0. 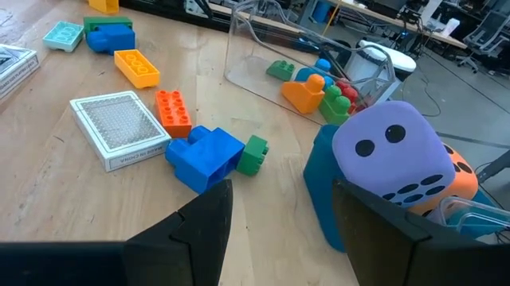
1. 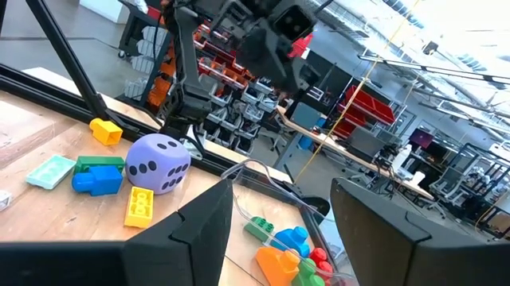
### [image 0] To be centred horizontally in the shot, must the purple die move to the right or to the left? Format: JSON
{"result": "left"}

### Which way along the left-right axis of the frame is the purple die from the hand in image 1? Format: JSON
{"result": "left"}

